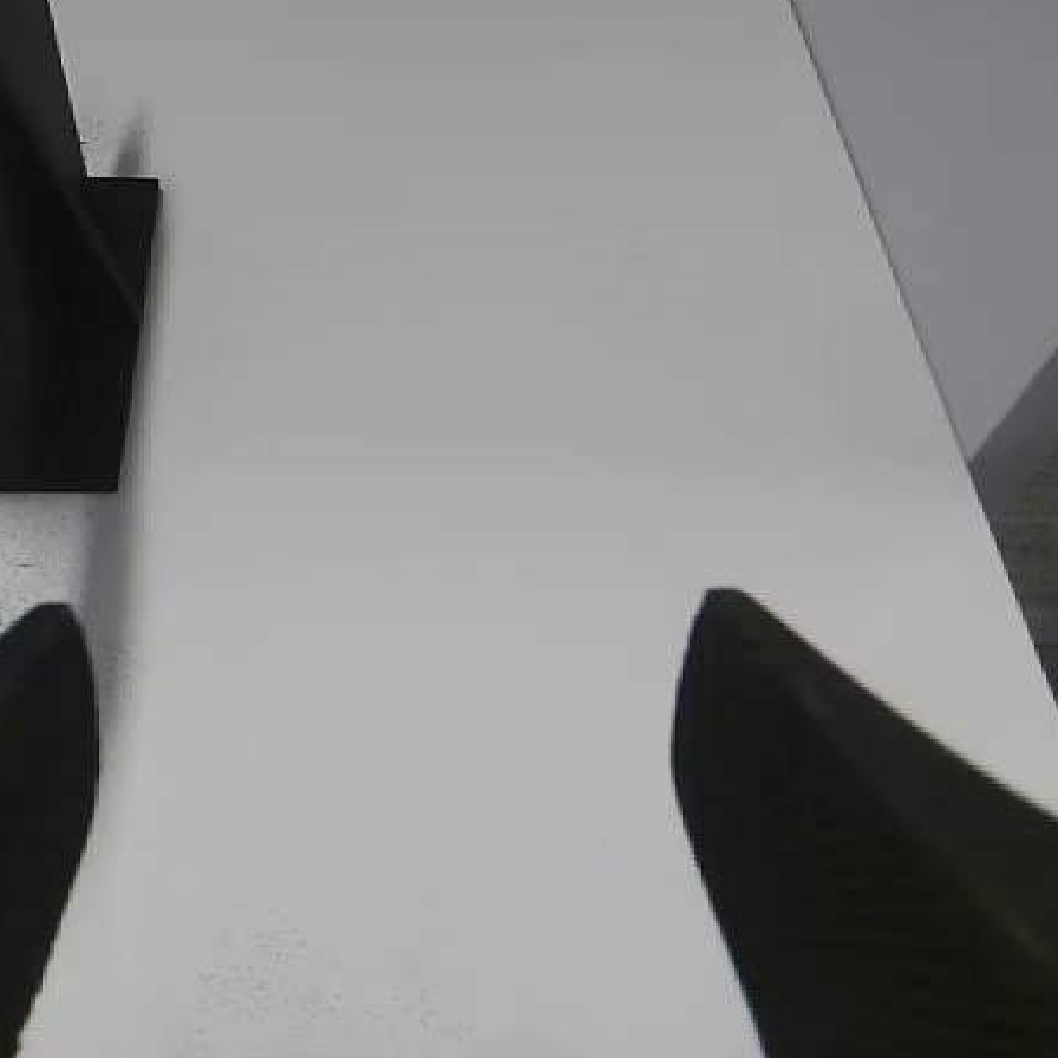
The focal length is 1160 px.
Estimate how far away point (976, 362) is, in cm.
41.6
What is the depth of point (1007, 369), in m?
0.398
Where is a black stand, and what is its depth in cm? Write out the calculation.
Position in the image: (27, 258)
Edges: (2, 491), (49, 6)
Size in the image = √((49 − 2)² + (491 − 6)²) = 487 px
Actual size ≈ 17.5 cm
Distance = focal length × actual size ÷ size in the image = 1160 × 17.5 ÷ 487 = 41.7 cm
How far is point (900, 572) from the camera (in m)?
0.393
